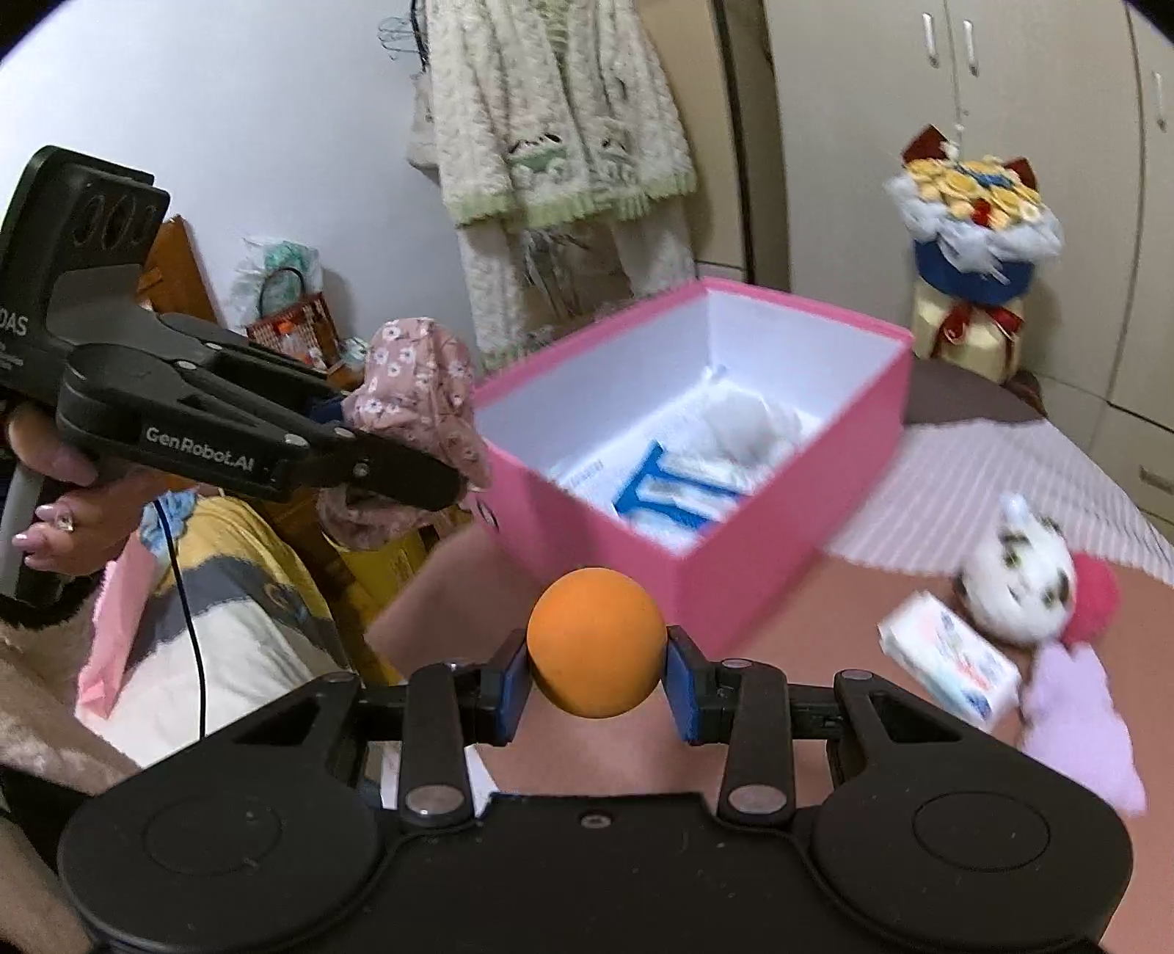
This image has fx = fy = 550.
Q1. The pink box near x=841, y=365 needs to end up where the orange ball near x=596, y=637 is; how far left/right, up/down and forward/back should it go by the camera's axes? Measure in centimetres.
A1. left 20.0 cm, down 15.1 cm and back 27.6 cm

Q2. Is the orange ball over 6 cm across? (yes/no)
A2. no

